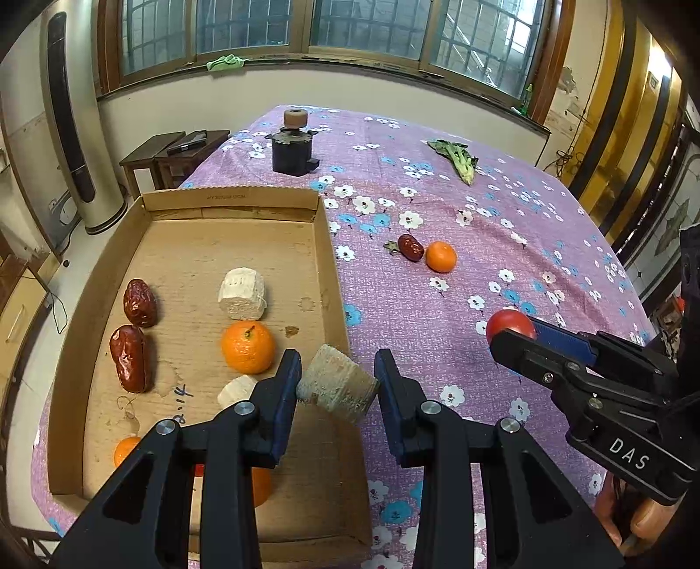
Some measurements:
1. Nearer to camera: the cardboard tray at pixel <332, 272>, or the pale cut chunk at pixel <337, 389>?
It looks like the pale cut chunk is nearer.
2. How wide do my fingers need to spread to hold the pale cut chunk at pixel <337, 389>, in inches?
Roughly 1 in.
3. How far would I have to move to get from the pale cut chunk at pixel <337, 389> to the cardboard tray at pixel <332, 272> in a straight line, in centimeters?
Roughly 12 cm in a straight line.
